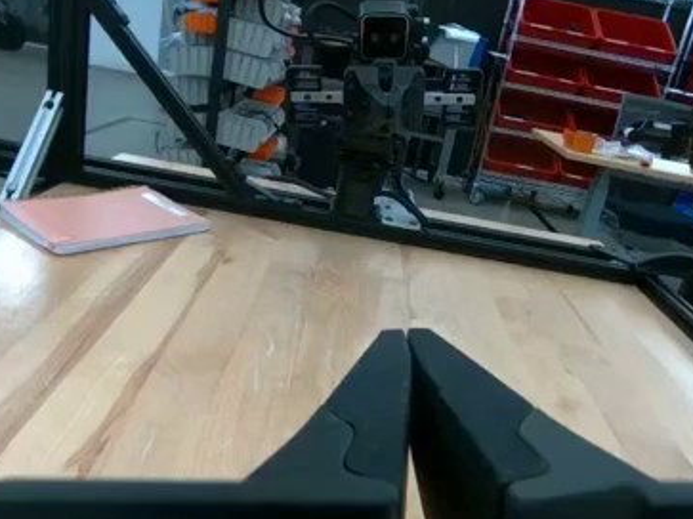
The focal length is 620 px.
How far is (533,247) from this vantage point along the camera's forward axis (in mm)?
796

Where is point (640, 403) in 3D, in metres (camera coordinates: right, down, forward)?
(0.235, 0.115, 0.496)

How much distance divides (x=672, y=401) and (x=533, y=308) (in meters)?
0.167

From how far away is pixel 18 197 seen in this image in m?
0.652

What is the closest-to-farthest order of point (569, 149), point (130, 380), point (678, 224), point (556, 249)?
point (130, 380) → point (556, 249) → point (569, 149) → point (678, 224)

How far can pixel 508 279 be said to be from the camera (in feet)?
2.310

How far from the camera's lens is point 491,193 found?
4.276m

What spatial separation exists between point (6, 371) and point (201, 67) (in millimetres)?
2438

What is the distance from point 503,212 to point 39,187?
3.603 m

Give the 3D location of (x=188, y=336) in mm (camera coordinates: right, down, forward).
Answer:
(-119, 58, 464)

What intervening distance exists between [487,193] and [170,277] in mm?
3911

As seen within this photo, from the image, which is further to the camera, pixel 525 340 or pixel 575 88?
pixel 575 88

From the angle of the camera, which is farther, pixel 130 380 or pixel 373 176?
pixel 373 176

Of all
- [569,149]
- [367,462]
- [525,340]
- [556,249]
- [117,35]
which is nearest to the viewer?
[367,462]

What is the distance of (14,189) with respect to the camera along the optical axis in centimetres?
65.0

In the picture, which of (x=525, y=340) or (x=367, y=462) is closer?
(x=367, y=462)

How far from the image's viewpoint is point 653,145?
2.577m

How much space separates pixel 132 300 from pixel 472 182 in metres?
3.857

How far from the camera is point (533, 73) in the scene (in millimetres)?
3882

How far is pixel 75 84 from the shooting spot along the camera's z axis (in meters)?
0.710

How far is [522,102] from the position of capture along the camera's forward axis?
3982 mm

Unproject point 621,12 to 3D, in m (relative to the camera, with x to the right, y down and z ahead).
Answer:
(1.696, -1.526, 3.772)

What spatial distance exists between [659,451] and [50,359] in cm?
42.1
